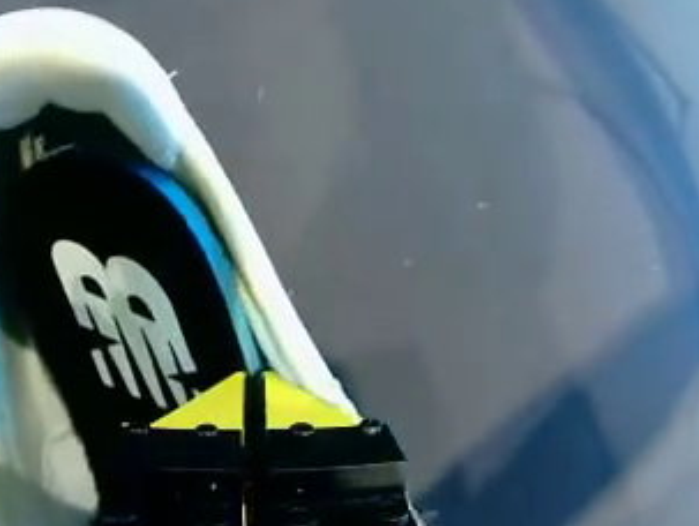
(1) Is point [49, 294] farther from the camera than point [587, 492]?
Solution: No
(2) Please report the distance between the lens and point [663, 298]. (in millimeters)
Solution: Approximately 295 millimetres
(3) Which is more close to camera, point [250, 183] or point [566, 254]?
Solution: Point [250, 183]
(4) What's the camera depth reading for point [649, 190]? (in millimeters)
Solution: Approximately 297 millimetres
